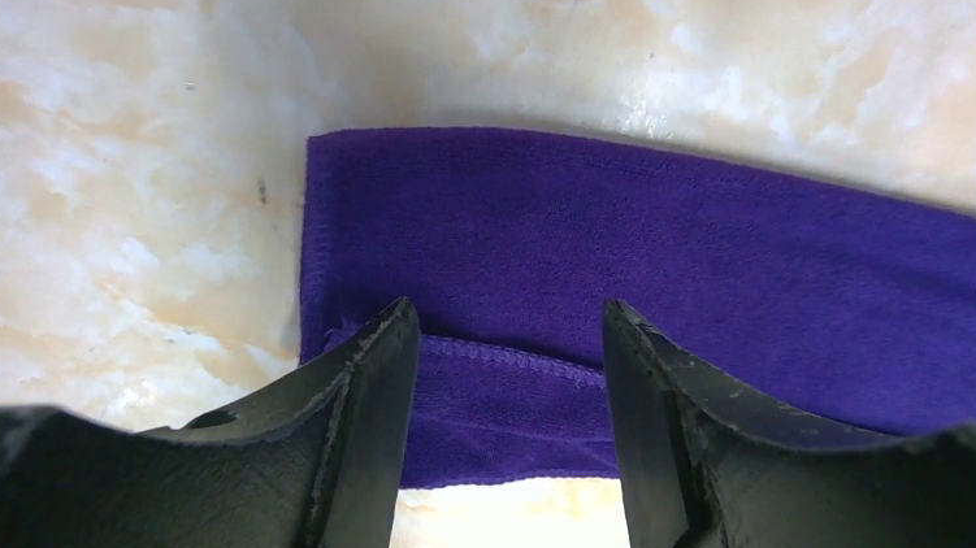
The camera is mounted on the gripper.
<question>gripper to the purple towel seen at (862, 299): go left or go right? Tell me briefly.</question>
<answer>Relative to the end effector, the purple towel seen at (862, 299) falls on the right.</answer>
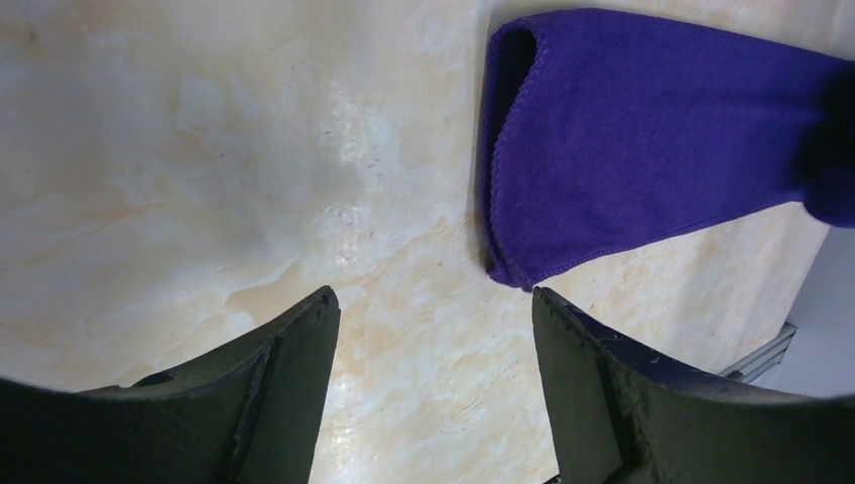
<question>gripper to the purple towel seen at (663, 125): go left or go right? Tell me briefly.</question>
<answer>Relative to the end effector, the purple towel seen at (663, 125) falls on the right.</answer>
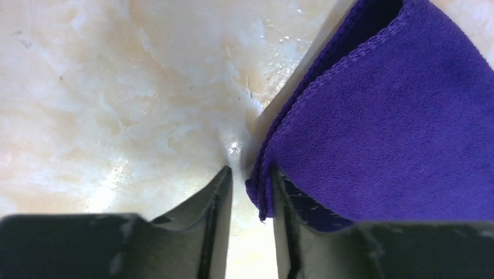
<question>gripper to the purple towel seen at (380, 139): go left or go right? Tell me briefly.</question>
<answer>Relative to the end effector, the purple towel seen at (380, 139) falls on the right.</answer>
